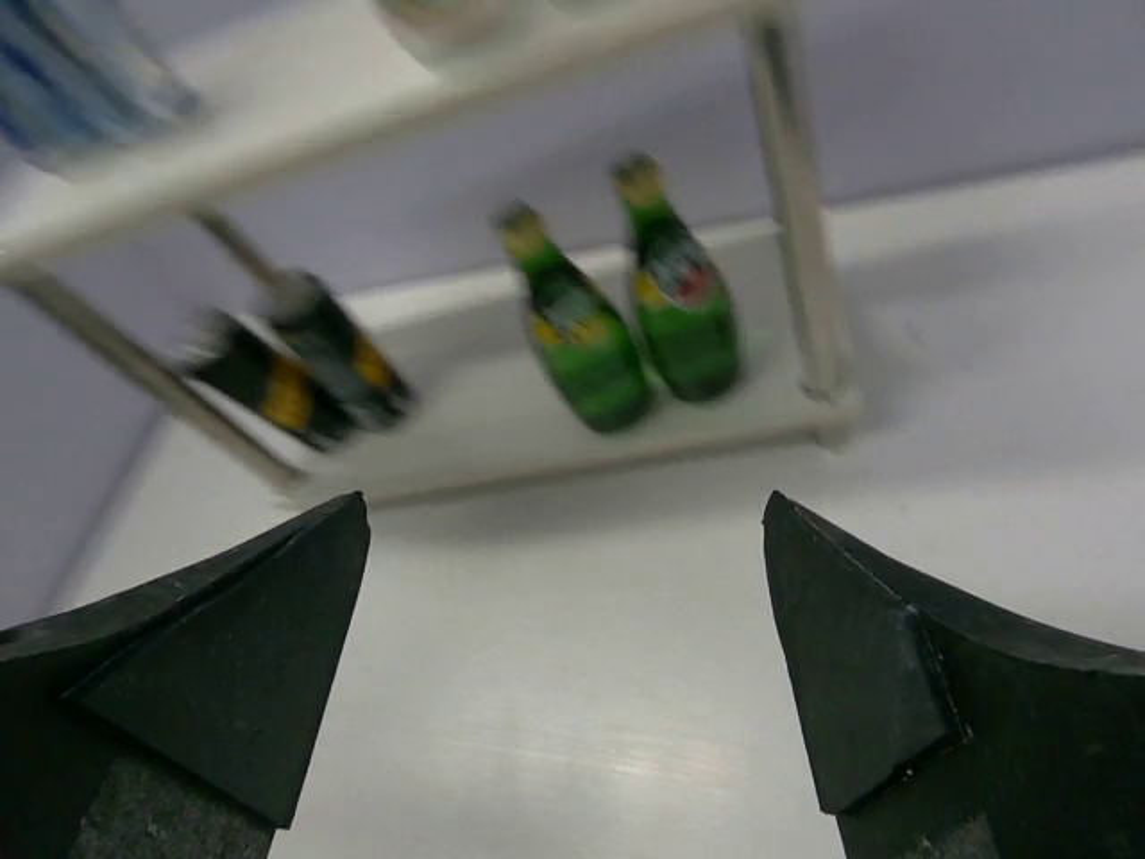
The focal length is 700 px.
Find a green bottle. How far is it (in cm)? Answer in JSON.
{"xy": [582, 340], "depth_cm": 45.1}
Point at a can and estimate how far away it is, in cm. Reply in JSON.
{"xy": [308, 317], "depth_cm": 52.2}
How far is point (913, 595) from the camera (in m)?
0.090
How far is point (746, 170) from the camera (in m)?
0.660
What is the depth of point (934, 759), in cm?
7.4
